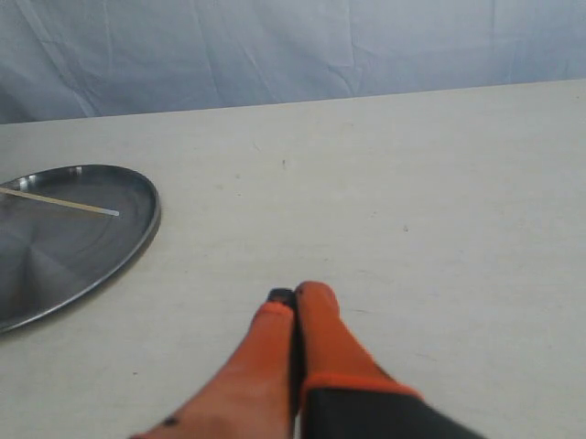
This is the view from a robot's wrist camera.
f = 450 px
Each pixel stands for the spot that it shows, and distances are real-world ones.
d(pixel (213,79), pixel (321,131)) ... 293 mm
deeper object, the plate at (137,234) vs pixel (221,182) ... pixel (221,182)
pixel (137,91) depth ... 833 mm
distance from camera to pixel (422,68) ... 754 mm
